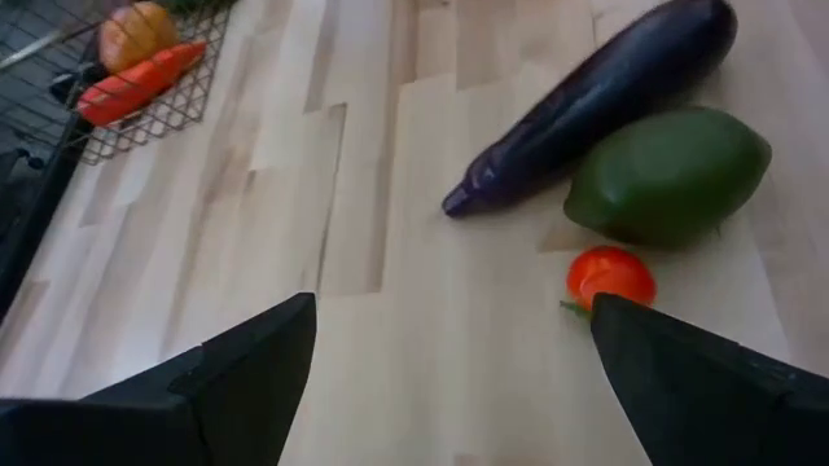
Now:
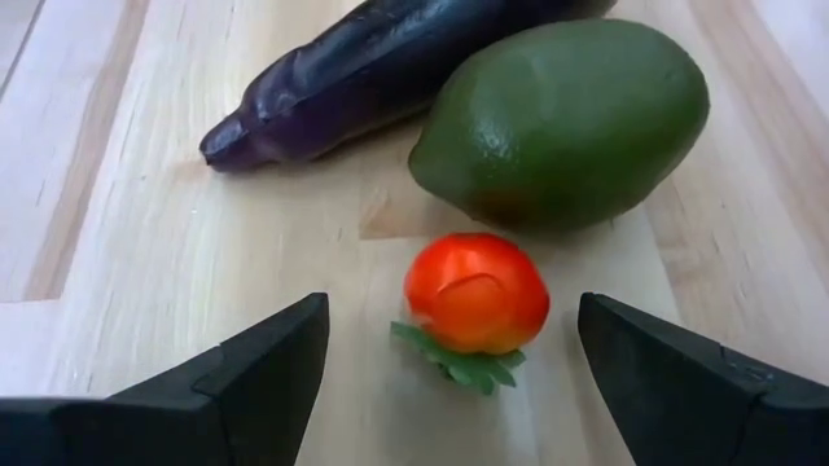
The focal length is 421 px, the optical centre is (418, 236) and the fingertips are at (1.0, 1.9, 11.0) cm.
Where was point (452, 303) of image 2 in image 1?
[593, 288]
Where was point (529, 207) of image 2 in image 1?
[638, 232]
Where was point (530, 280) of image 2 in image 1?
[641, 274]
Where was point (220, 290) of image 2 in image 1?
[461, 284]
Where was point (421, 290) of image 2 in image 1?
[574, 282]
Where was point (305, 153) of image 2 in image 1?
[501, 203]
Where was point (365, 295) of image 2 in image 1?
[543, 285]
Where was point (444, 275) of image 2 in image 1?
[587, 272]
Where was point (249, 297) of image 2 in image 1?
[477, 287]
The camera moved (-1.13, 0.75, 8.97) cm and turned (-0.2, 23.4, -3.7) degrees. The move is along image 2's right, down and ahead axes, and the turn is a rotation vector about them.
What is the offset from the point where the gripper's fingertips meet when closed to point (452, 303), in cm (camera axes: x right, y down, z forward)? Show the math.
Match in image 1: (593, 288)
Lens distortion: small
Corrected for the turn = (593, 288) rotated by (0.2, -23.4, 3.7) degrees = (409, 288)
Disparity in x = 409 - 452 = -43 px
Pixels from centre = 409 - 418 = -9 px
Depth = (focal length * move right - pixels from centre * move ahead) / disparity = (421 * (-1.13) - (-9) * 8.97) / (-43) = (-475.73 - (-80.73)) / (-43) = -395 / (-43) = 9.2 cm
Right of the camera = (x - centre x) * depth / focal length = (452 - 418) * 9.2 / 421 = 0.7 cm
Down from the camera = (y - centre y) * depth / focal length = (303 - 236) * 9.2 / 421 = 1.5 cm
Offset = (right, down, depth) - fingertips = (0.7, 1.5, 9.2) - (1.0, 1.9, 11.0) = (-0.3, -0.4, -1.8) cm
Would closing now pinch that exact spot? maybe
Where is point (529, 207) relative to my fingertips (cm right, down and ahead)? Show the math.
Match in image 1: (638, 232)
Lens distortion: small
Corrected for the turn = (638, 232) rotated by (0.2, -23.4, 3.7) degrees = (449, 238)
Disparity in x = 449 - 529 = -80 px
Pixels from centre = 449 - 418 = 31 px
Depth = (focal length * move right - pixels from centre * move ahead) / disparity = (421 * (-1.13) - 31 * 8.97) / (-80) = (-475.73 - 278.07) / (-80) = -753.8 / (-80) = 9.4 cm
Right of the camera = (x - centre x) * depth / focal length = (529 - 418) * 9.4 / 421 = 2.5 cm
Down from the camera = (y - centre y) * depth / focal length = (207 - 236) * 9.4 / 421 = -0.6 cm
Offset = (right, down, depth) - fingertips = (2.5, -0.6, 9.4) - (1.0, 1.9, 11.0) = (1.5, -2.5, -1.6) cm
Would closing now pinch that exact spot? no
